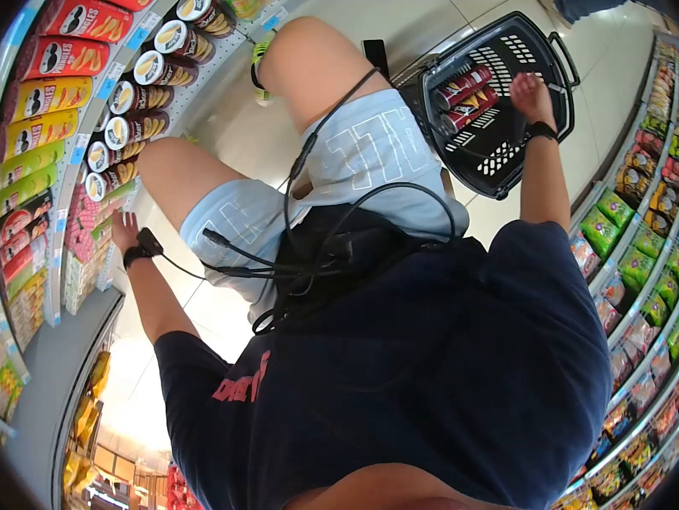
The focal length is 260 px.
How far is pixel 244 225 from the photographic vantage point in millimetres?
360

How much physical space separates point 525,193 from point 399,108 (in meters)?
0.245

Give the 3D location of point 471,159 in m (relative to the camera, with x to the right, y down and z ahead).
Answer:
(0.395, -0.282, 0.672)

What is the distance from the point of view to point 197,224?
347mm

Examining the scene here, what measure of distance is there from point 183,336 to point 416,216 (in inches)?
15.37

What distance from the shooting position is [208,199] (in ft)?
1.126

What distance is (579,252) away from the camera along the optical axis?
3.448ft

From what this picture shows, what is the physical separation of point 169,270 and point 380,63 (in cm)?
132.0

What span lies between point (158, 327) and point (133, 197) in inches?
24.45

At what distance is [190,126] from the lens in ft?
2.217

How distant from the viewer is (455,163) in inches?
27.86

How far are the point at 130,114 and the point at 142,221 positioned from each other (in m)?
0.480

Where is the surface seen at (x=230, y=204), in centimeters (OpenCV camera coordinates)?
(-16.1, -7.3, 35.6)

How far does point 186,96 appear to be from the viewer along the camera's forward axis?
1.819 feet

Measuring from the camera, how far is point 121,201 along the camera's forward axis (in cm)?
62.6

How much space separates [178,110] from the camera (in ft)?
1.863

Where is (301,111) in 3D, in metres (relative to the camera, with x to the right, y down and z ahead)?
(-0.050, -0.184, 0.299)

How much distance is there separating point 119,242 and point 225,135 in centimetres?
46.9
